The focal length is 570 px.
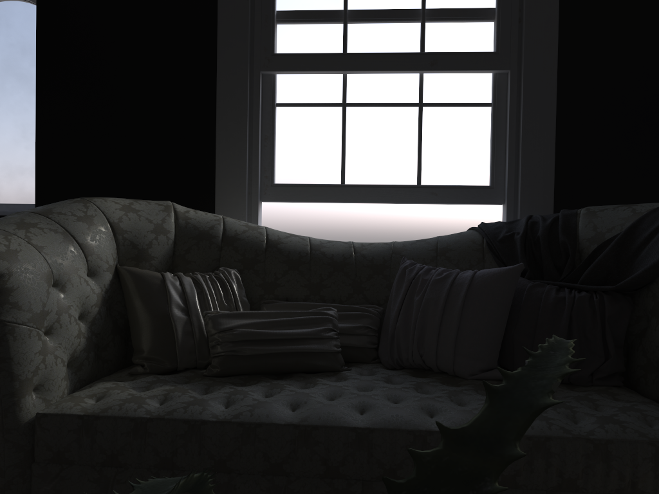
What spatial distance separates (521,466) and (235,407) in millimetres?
846

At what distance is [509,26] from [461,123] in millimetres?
561

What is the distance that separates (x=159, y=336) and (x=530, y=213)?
2013 mm

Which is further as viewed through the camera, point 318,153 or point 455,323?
point 318,153

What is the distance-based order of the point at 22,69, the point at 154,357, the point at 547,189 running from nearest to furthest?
the point at 154,357, the point at 547,189, the point at 22,69

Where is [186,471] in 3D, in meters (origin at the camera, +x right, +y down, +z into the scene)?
(-0.42, 0.63, 1.69)

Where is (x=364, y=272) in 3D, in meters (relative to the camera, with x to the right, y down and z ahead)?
(0.16, 0.06, 2.60)

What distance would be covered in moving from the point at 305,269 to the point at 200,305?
1.76ft

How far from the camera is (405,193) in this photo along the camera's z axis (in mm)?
3183

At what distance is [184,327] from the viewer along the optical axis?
218 centimetres

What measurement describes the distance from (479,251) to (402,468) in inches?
48.1

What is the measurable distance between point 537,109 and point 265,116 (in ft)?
4.86

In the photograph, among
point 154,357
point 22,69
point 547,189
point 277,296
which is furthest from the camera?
point 22,69

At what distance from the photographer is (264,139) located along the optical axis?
3.24 meters

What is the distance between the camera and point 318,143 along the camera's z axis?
324 centimetres

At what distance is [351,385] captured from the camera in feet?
6.56

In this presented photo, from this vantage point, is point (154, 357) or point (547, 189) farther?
point (547, 189)

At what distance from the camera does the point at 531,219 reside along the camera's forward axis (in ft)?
8.58

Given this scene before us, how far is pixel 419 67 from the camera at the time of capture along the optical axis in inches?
122

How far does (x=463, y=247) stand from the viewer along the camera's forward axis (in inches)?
102

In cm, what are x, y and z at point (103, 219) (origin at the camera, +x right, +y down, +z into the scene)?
(-92, -16, 233)

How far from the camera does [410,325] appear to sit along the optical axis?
2.28 metres

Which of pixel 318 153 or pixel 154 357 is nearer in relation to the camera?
pixel 154 357
